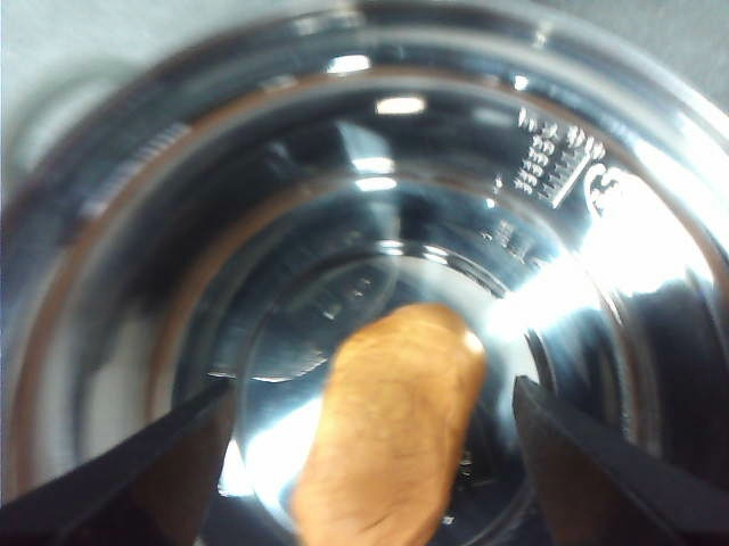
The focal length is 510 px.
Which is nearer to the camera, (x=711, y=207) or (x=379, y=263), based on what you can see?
(x=711, y=207)

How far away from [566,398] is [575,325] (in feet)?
0.095

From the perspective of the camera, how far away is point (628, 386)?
7.29 inches

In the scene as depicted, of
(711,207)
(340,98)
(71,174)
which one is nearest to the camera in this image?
(711,207)

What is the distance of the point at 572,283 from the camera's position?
197 millimetres

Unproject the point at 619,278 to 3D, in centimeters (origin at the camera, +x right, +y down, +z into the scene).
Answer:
(8.4, 0.2, 17.7)

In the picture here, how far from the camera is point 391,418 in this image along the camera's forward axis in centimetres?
15.0

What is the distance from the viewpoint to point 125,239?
0.180 metres

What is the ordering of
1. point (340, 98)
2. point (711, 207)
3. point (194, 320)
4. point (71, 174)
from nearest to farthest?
point (711, 207)
point (71, 174)
point (340, 98)
point (194, 320)

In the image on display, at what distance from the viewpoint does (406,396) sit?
151mm

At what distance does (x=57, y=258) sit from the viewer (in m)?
0.161

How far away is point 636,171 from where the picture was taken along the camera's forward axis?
5.83 inches

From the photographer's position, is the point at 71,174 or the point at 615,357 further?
the point at 615,357

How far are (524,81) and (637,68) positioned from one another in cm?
3.2

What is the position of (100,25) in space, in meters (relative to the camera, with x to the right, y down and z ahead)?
(-0.168, -0.151, 0.316)

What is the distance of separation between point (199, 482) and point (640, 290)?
14.4 centimetres

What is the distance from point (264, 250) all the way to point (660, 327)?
0.154 metres

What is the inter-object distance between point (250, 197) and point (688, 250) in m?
0.155

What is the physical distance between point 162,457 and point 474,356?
10.1 centimetres

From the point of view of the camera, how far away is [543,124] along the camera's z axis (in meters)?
0.161

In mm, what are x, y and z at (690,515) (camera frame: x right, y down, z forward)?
(43, 33, 70)

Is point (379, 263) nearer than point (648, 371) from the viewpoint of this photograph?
No

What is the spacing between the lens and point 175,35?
309 mm
